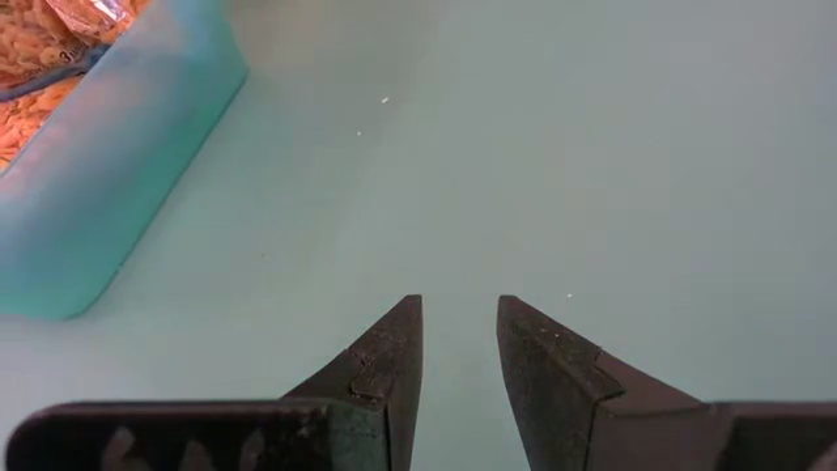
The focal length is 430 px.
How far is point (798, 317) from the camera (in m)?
0.16
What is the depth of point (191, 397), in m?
0.17
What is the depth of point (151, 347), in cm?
18.5
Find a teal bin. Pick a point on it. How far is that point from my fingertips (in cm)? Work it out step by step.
Where the fingertips would meet: at (461, 313), depth ≈ 11.0 cm
Teal bin: at (88, 181), depth ≈ 17.5 cm
Ahead = object depth − fingertip depth = 17.5 − 11.0 = 6.5 cm
Right of the fingertips ≈ -15.0 cm
Down from the fingertips ≈ -4.3 cm
Distance = √(ahead² + right² + down²) = √(6.5² + (-15.0)² + (-4.3)²) = 16.9 cm
